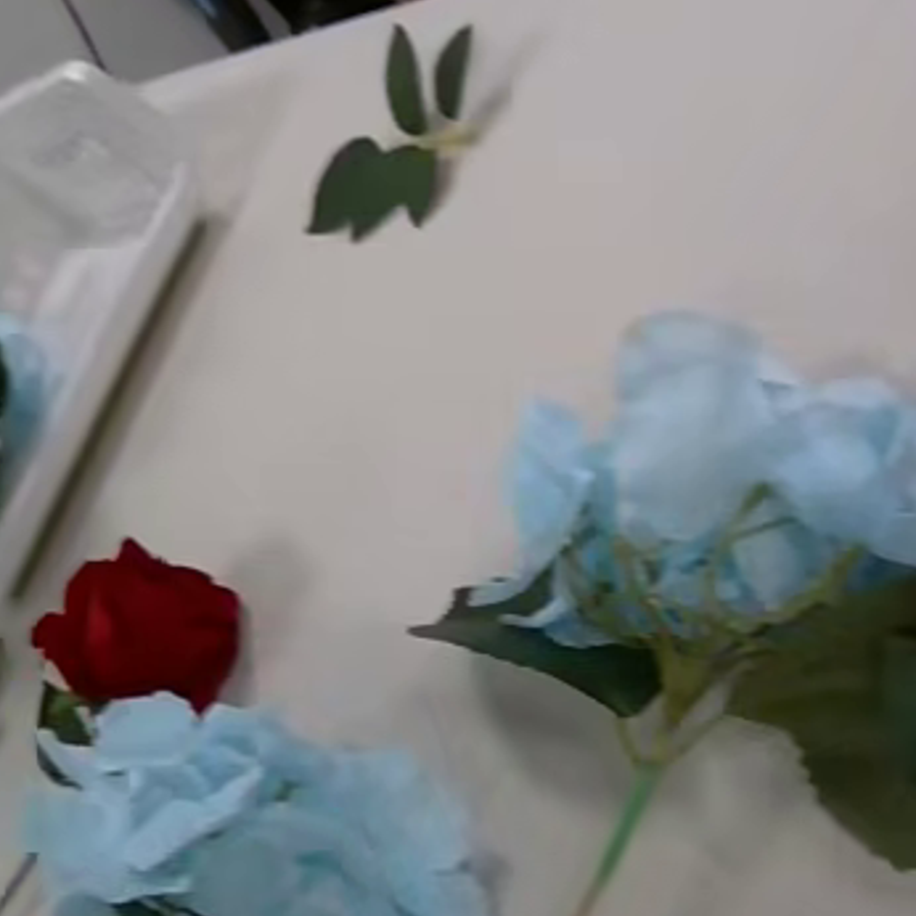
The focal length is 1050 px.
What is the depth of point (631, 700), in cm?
29.2
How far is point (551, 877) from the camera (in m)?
0.32
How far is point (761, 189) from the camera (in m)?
0.38
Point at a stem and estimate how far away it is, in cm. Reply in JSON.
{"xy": [596, 885], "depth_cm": 30.0}
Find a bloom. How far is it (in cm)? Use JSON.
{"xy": [133, 620], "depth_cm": 44.9}
